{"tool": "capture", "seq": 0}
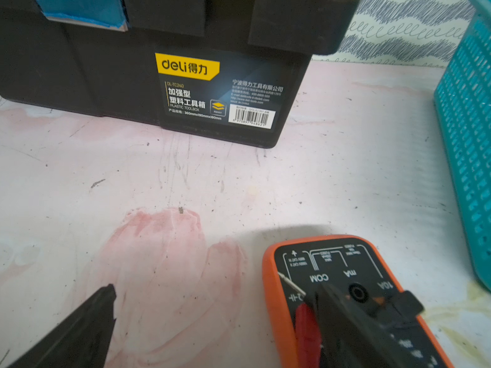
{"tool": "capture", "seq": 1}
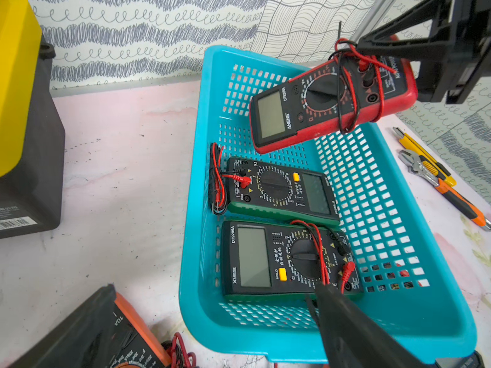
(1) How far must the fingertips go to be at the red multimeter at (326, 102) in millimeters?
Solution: 255 mm
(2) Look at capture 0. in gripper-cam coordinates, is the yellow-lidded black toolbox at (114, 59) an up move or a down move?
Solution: Up
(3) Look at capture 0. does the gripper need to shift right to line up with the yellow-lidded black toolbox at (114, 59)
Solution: Nope
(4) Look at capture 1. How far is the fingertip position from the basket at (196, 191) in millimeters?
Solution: 101 mm
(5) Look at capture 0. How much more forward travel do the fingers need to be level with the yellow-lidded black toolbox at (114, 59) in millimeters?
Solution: 145 mm
